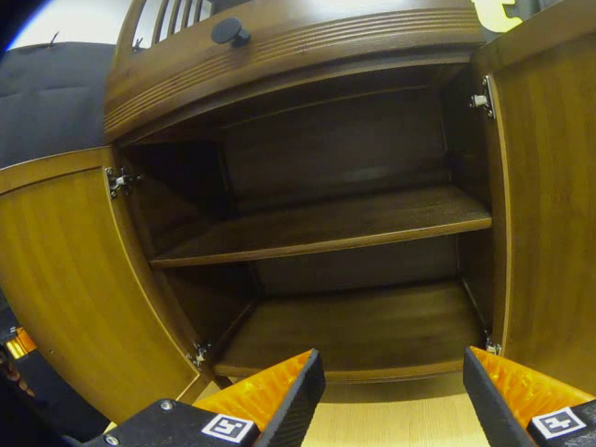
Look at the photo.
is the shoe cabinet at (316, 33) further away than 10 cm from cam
yes
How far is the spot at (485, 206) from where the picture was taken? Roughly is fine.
about 33 cm
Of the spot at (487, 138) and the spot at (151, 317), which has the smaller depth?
the spot at (487, 138)
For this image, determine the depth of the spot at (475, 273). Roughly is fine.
about 47 cm
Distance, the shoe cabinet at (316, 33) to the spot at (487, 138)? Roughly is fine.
about 24 cm
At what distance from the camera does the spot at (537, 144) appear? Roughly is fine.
about 17 cm
